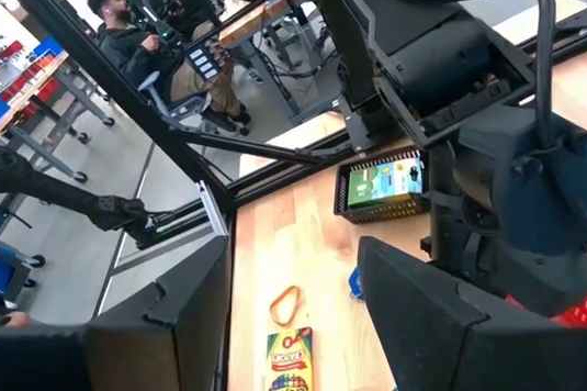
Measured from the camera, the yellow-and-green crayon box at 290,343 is 0.507 m away.
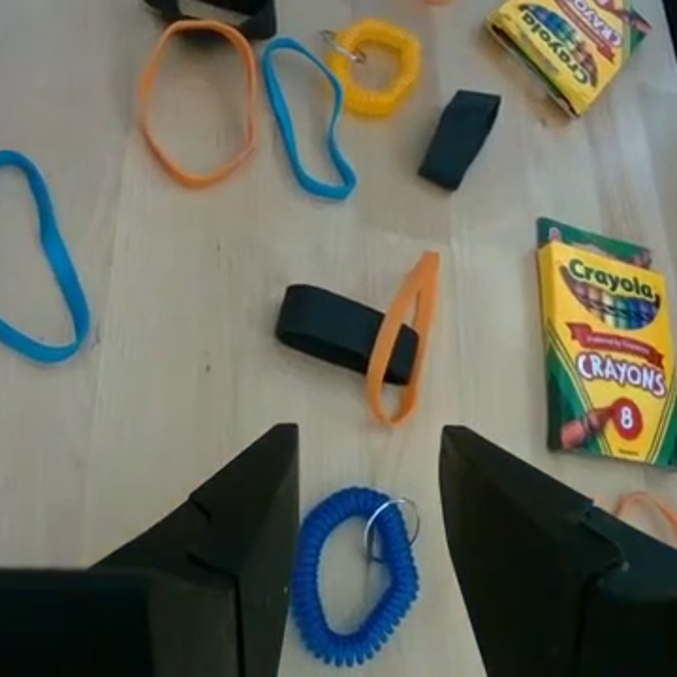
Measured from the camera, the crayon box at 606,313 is 0.278 m away.
